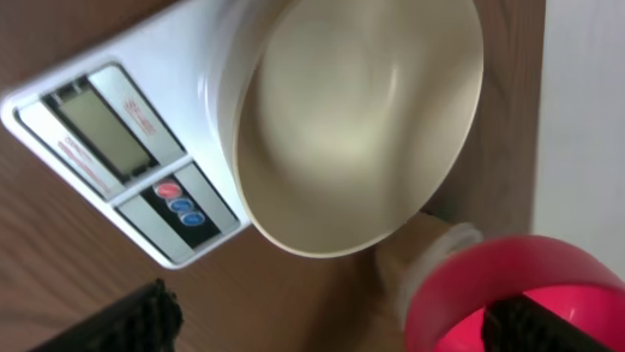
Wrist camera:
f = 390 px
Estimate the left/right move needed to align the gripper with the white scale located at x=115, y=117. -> The left-right offset of the white scale with respect to the end effector is 11.7 cm left.
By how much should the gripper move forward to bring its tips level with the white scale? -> The forward offset of the white scale from the gripper's fingertips along the tool axis is 13.0 cm.
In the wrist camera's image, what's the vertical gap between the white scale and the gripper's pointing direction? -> In the gripper's frame, the white scale sits relative to its pointing line, up or down, at 0.6 cm up.
